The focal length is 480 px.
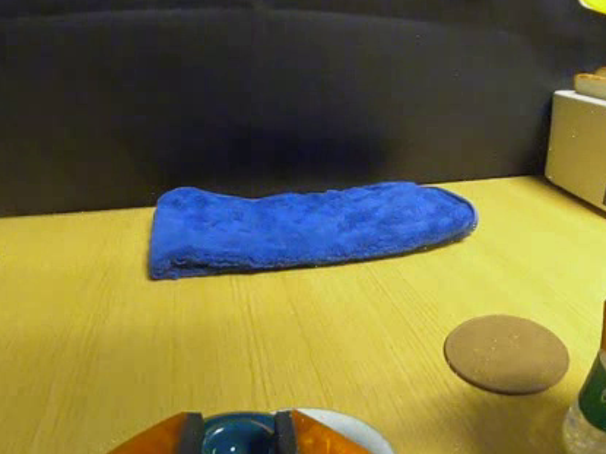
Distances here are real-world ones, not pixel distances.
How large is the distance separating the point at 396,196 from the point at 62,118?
0.384 metres

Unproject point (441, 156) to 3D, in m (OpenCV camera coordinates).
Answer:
(0.186, -0.103, 0.596)

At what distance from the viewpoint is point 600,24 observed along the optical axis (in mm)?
531

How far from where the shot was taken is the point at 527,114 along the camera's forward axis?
1.945 feet

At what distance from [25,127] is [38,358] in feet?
1.000

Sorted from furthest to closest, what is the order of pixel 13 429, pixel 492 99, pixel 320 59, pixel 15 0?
pixel 492 99 > pixel 320 59 > pixel 15 0 > pixel 13 429

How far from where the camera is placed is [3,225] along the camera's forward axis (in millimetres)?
508

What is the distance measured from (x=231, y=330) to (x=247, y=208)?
8.27 inches

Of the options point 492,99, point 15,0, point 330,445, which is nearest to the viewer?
point 330,445

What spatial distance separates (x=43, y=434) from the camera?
224mm

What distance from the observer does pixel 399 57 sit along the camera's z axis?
50.0cm

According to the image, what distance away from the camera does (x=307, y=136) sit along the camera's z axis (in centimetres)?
53.4

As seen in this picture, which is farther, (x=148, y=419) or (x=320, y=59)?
(x=320, y=59)

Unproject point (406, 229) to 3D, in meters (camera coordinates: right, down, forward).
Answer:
(0.103, 0.004, 0.455)

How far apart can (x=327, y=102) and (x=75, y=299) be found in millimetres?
357

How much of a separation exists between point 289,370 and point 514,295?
0.215 m

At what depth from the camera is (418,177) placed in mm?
608

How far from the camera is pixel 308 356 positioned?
0.315 meters

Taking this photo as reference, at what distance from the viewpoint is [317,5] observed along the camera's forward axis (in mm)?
443

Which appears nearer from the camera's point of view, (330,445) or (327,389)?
(330,445)

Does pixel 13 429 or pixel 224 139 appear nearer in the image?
pixel 13 429

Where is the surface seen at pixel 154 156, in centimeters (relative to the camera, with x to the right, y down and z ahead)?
(-16.8, -9.1, 50.6)

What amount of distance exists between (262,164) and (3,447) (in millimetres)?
428
